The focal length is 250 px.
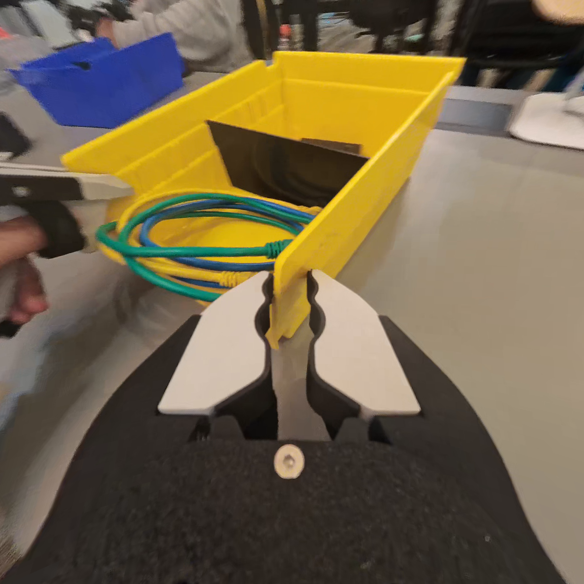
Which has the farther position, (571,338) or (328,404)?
(571,338)

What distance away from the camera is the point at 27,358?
0.209 m

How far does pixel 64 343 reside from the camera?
0.213m

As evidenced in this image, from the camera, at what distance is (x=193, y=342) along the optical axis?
0.082m

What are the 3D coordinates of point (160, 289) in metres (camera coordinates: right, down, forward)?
(-0.128, -0.002, 0.238)

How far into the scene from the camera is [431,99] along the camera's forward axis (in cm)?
18.5

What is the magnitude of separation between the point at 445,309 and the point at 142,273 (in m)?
0.220

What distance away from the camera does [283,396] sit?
0.558ft

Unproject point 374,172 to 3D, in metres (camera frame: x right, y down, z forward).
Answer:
(0.052, -0.075, 0.154)

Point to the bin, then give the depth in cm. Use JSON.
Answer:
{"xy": [363, 72], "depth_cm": 26.8}

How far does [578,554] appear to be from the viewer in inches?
4.53

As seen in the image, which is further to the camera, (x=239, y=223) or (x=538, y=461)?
(x=239, y=223)

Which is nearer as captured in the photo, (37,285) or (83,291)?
(37,285)

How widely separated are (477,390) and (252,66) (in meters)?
0.381

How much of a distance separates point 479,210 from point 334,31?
526.1 cm

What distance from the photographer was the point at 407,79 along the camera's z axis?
25.1cm

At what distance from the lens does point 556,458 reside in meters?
0.136

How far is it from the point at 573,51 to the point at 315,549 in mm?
1933
